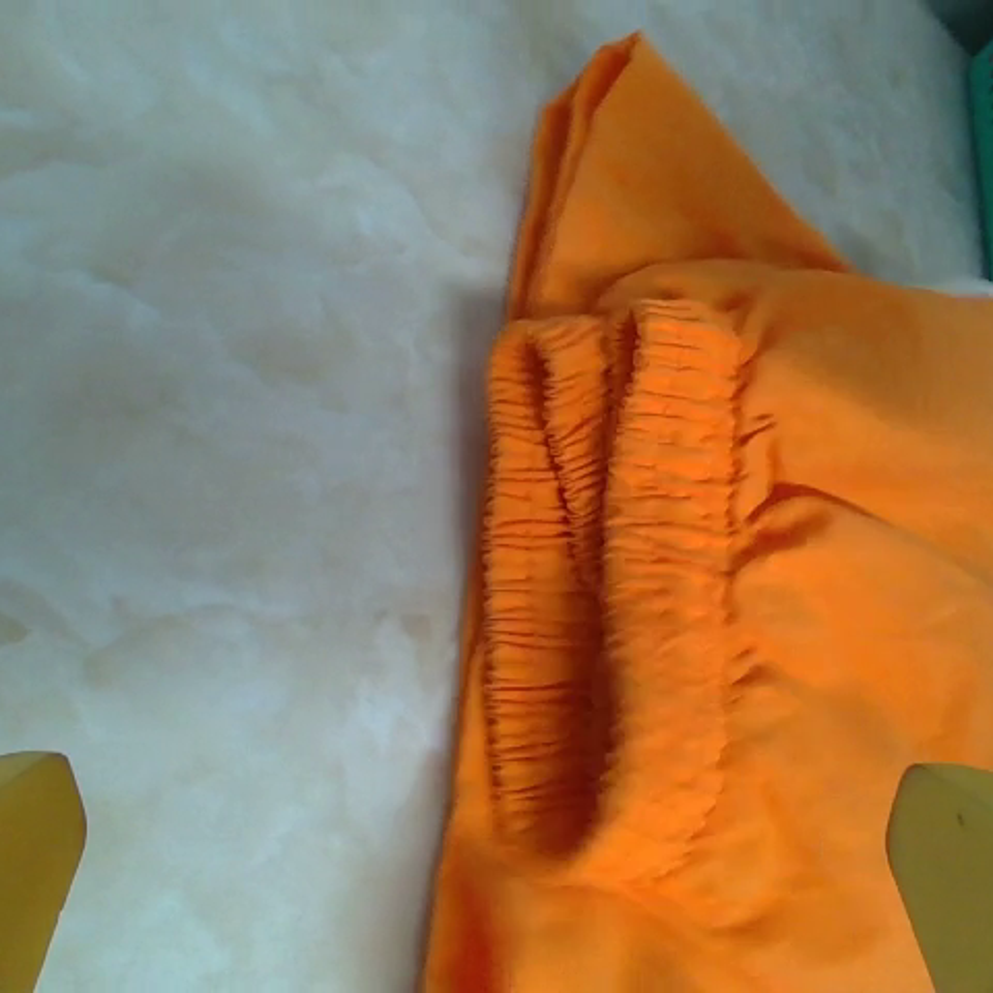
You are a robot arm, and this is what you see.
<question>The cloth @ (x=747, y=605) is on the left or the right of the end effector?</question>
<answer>Right, no doubt.</answer>
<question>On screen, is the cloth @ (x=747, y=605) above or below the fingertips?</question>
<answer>In the picture, the cloth @ (x=747, y=605) is above the fingertips.</answer>
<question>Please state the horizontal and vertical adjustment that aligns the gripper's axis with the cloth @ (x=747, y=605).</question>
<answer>Move 0.073 m right and 0.053 m down.</answer>
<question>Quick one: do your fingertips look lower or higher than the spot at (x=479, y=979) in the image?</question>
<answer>The fingertips are higher in the image.</answer>
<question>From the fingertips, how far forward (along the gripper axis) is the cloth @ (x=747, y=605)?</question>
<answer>Close to 0.122 m.</answer>
